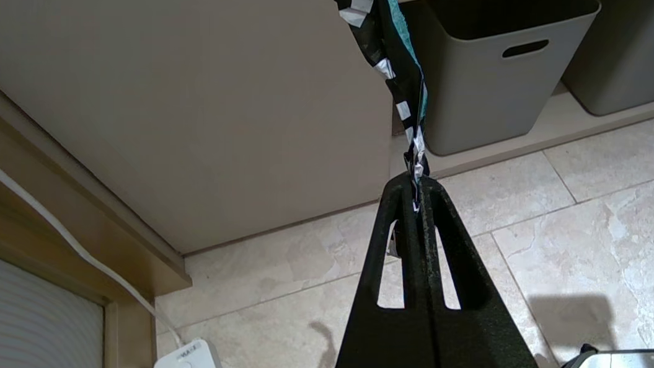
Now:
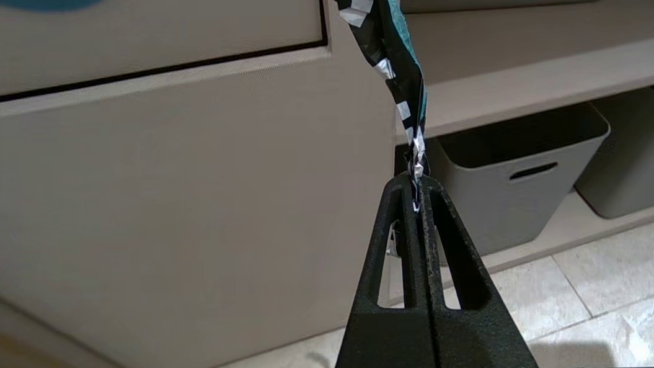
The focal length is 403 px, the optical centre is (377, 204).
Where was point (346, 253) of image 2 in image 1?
[351, 121]
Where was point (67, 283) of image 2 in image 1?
[105, 127]
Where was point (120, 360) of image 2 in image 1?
[150, 221]
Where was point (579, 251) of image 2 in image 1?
[568, 147]
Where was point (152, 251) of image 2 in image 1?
[178, 98]
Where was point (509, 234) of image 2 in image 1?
[503, 124]
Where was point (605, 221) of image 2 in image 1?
[595, 118]
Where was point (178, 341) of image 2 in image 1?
[200, 206]
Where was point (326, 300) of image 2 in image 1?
[332, 175]
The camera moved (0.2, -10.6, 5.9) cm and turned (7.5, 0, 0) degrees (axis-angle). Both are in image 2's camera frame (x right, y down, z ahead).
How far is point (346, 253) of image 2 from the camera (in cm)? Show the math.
Match in image 1: (351, 121)
Lens distortion: small
With the camera's turn undone = (351, 121) rotated by (-7.5, 0, 0) degrees = (351, 175)
Disparity in y = 175 - 253 = -78 px
Pixels from centre = 175 - 204 = -29 px
Depth = (focal length * move down - pixels from centre * move ahead) / disparity = (403 * (-10.6) - (-29) * 5.9) / (-78) = (-4271.8 - (-171.1)) / (-78) = -4100.7 / (-78) = 52.6 cm
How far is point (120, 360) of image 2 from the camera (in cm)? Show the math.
Match in image 1: (150, 221)
Lens distortion: small
With the camera's turn undone = (150, 221) rotated by (-7.5, 0, 0) degrees = (147, 274)
Disparity in y = 274 - 360 = -86 px
Pixels from centre = 274 - 204 = 70 px
Depth = (focal length * move down - pixels from centre * move ahead) / disparity = (403 * (-10.6) - 70 * 5.9) / (-86) = (-4271.8 - 413) / (-86) = -4684.8 / (-86) = 54.5 cm
